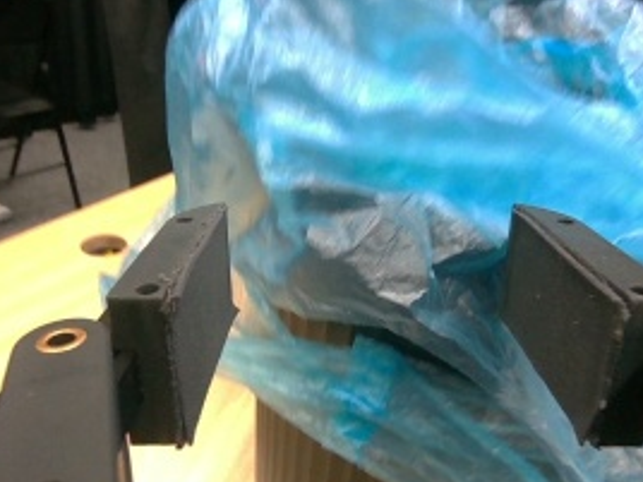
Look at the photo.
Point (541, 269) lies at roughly 9.3 centimeters from the camera.
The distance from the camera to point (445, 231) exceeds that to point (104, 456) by 7.6 centimeters.
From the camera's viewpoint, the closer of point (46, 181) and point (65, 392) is point (65, 392).
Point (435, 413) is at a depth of 14.3 centimeters.
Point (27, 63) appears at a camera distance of 178.6 centimeters.
